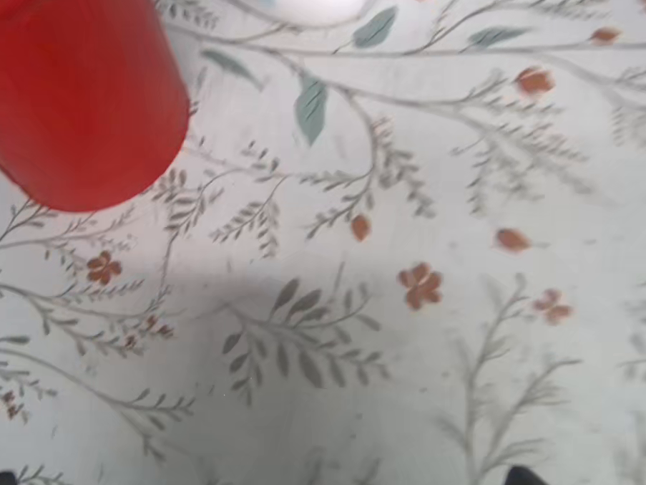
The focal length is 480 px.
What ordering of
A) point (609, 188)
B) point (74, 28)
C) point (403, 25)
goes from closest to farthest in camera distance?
point (74, 28)
point (609, 188)
point (403, 25)

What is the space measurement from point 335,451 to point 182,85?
0.523ft

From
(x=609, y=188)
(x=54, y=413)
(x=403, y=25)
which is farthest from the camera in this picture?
(x=403, y=25)

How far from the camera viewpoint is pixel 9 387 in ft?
0.570

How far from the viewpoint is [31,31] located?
12.7cm

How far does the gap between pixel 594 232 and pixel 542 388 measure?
0.061m

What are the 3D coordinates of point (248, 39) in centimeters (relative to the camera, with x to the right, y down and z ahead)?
(-3.9, -9.7, 23.9)

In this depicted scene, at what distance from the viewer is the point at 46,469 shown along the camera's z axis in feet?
0.536

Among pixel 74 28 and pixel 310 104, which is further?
pixel 310 104

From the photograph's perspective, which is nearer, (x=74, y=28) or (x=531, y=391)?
(x=74, y=28)

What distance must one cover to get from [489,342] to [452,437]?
3.4 centimetres

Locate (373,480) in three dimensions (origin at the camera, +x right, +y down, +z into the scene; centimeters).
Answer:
(1.5, 7.2, 16.5)

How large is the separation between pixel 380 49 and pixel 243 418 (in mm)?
168

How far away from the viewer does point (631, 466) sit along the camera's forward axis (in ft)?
0.550

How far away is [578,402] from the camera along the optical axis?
17.5 cm

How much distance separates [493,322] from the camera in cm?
18.5

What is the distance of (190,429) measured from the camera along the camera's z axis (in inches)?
6.67

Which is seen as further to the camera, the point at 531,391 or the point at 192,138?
the point at 192,138

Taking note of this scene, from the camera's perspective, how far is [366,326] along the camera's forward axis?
184mm

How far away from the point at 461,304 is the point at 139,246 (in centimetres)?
13.0

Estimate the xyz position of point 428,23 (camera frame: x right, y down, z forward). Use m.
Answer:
(0.050, -0.100, 0.240)

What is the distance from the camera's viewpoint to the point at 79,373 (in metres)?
0.176

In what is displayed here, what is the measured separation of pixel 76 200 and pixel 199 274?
0.062 metres
